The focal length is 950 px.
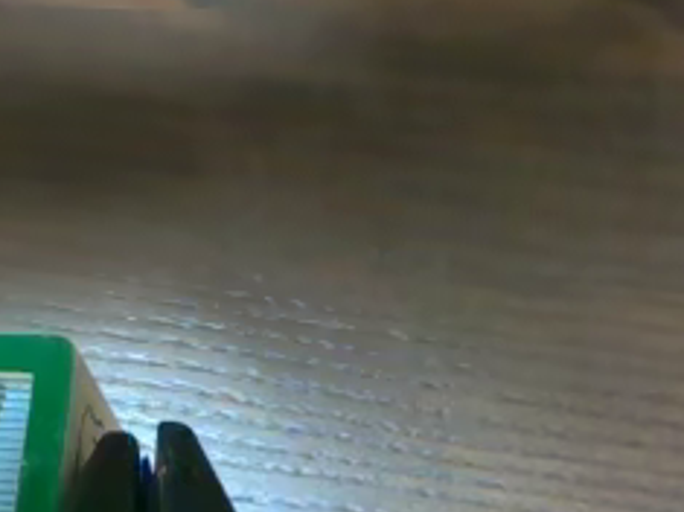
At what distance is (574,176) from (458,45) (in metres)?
0.029

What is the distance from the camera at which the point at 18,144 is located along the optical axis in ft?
0.544

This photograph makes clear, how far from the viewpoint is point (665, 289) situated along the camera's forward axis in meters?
0.171

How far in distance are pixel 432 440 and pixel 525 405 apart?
0.64 inches

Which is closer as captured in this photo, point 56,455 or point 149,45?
point 56,455

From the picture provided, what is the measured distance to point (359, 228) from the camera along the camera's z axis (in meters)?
0.169

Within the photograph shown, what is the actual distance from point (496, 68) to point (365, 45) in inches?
0.87

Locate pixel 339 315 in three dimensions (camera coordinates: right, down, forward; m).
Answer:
(-0.001, 0.010, 0.169)

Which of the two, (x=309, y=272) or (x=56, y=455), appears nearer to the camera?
(x=56, y=455)

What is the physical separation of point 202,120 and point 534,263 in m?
0.061

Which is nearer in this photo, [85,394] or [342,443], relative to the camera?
[85,394]

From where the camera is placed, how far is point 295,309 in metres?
0.169

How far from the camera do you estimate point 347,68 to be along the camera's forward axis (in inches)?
6.60

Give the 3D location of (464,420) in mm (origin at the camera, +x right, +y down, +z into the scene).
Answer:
(19, 27, 171)

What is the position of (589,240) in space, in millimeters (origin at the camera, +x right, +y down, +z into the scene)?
(40, -3, 170)

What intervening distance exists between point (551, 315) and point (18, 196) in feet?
0.310

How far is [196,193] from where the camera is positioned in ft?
0.549

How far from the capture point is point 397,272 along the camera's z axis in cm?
16.9

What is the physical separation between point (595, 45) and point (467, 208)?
3.5cm

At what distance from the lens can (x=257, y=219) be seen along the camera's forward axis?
16.8 cm

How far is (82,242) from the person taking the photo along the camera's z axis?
16.7 centimetres
